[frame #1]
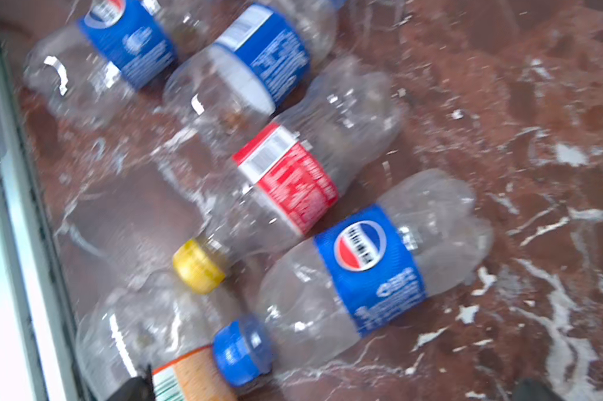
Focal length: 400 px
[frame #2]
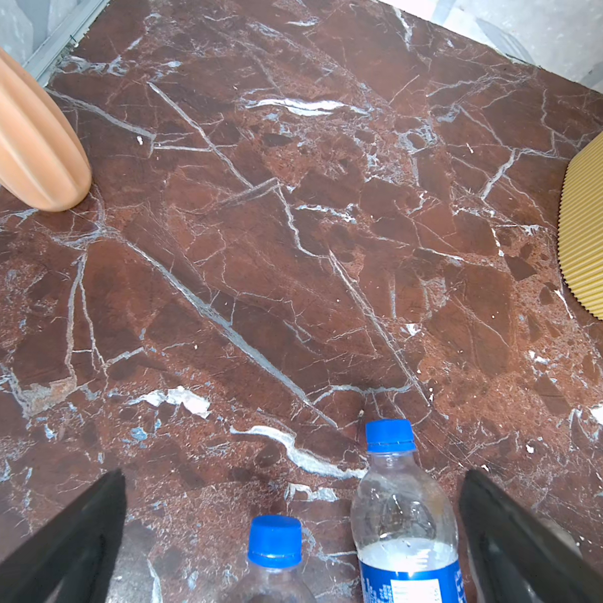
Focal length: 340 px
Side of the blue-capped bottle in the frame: right.
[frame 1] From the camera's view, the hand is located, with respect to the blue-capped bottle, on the right.
